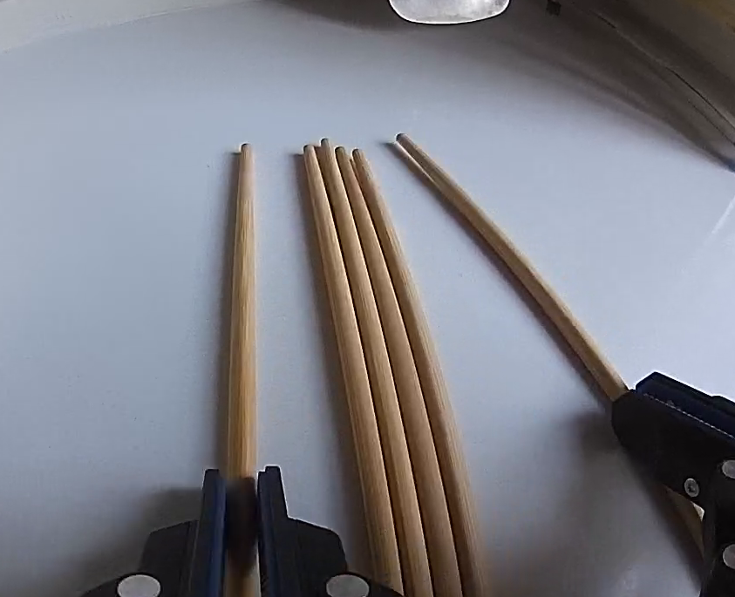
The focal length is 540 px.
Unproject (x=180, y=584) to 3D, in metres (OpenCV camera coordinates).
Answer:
(-0.029, 0.047, 0.075)

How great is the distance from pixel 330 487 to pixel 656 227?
18.6 cm

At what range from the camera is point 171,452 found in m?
0.127

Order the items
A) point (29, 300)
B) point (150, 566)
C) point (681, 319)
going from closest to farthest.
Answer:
point (150, 566)
point (29, 300)
point (681, 319)

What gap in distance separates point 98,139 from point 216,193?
0.235ft

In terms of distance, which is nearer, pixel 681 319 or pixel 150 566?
pixel 150 566

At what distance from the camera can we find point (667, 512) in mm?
135

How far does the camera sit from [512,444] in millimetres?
142

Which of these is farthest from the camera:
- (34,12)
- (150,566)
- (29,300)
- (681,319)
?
(34,12)

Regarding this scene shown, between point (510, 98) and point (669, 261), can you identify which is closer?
point (669, 261)

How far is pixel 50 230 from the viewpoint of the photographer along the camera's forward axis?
17.1cm

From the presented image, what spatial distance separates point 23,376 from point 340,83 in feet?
0.652

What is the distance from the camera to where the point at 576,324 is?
0.555 feet

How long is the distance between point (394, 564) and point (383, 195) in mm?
132

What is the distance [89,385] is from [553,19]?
41.9cm

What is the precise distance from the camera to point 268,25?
0.296m

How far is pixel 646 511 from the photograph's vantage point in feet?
0.441

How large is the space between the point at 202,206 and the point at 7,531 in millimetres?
128

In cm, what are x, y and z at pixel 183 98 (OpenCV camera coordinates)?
(-8.3, -9.7, 23.3)

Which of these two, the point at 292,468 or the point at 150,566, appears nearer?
the point at 150,566

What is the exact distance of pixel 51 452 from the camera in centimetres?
12.0

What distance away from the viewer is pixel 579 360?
16.4 centimetres

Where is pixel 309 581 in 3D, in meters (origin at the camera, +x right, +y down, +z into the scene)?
(-0.008, 0.047, 0.081)
